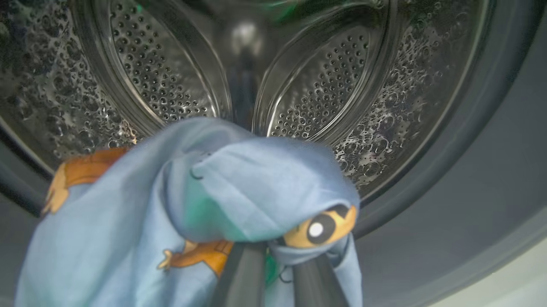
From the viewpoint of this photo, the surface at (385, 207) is 19.5 cm away.
